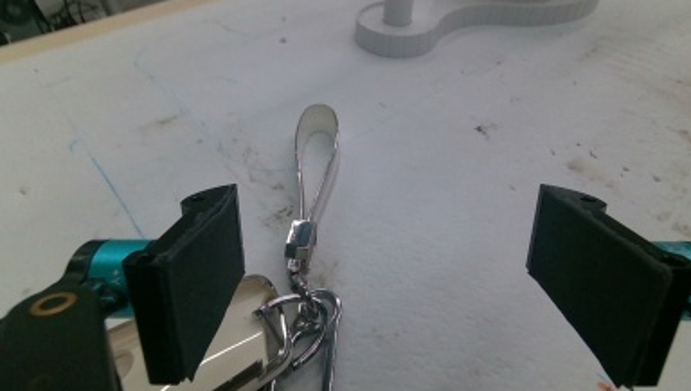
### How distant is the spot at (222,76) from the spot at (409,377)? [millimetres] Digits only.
209

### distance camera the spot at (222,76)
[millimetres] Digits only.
252

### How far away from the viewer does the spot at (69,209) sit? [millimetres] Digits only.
179

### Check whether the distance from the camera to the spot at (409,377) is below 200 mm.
yes

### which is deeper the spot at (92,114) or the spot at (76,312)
spot at (92,114)

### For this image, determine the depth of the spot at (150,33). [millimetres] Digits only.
290

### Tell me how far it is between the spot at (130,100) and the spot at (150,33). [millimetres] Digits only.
84

